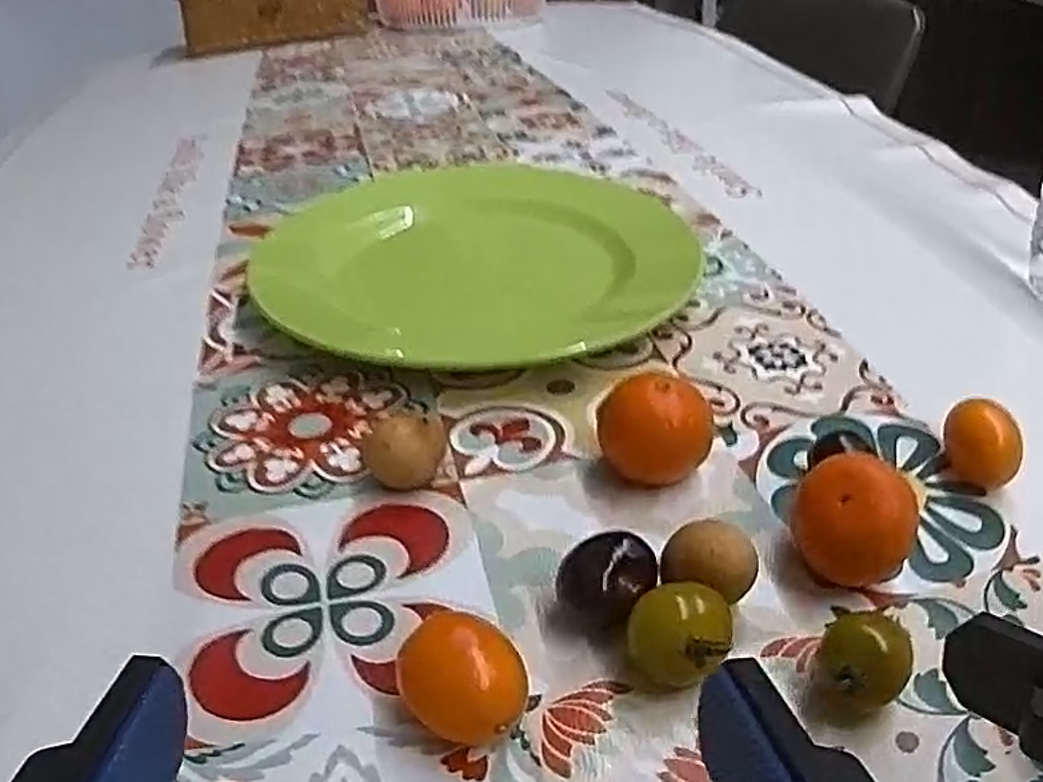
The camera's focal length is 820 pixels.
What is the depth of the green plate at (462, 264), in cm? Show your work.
Actual span ≈ 21.4 cm
Edge pixels: (248, 279), (701, 255)
Apparent span = √((701 - 248)² + (279 - 255)²) = 454 px
Depth = focal length · actual span / apparent span = 820 · 21.4 / 454 = 38.7 cm
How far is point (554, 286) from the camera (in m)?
0.381
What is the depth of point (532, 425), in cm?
30.6
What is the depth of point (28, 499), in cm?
29.0
